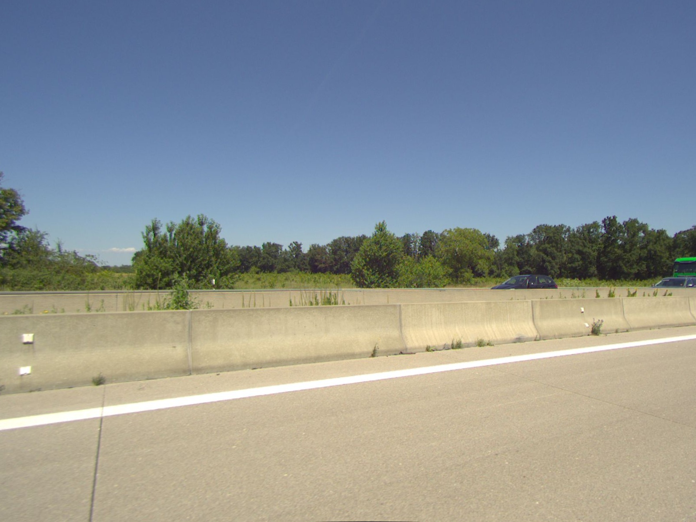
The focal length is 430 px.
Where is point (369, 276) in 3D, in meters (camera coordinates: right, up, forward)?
(1.75, -1.23, 34.11)

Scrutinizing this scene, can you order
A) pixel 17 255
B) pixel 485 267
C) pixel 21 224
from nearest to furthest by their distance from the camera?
1. pixel 17 255
2. pixel 21 224
3. pixel 485 267

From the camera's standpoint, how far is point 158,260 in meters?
27.1

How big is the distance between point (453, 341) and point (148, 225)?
25.9m

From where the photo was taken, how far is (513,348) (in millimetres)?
7736

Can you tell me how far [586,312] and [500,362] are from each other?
507 cm

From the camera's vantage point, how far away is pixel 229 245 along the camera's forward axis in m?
31.6

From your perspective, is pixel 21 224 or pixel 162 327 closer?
pixel 162 327

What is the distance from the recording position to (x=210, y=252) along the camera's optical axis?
30139 millimetres

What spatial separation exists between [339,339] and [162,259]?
23.3 meters

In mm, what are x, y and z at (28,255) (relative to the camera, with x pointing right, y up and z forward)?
(-20458, 319, 28663)

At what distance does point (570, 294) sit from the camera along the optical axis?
35.4 feet

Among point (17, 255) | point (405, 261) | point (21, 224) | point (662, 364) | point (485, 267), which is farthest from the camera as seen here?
point (485, 267)

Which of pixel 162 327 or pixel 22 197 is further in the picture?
pixel 22 197

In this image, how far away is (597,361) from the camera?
21.8 ft

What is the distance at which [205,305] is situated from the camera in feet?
23.6

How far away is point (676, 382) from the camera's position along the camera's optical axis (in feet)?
18.6

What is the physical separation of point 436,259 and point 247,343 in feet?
109

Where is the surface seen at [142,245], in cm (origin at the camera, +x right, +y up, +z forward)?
(-1365, 102, 2937)

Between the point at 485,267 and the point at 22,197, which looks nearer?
the point at 22,197

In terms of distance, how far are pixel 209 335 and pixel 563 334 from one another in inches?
294

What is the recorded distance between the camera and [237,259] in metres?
30.8

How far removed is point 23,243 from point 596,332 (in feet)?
105
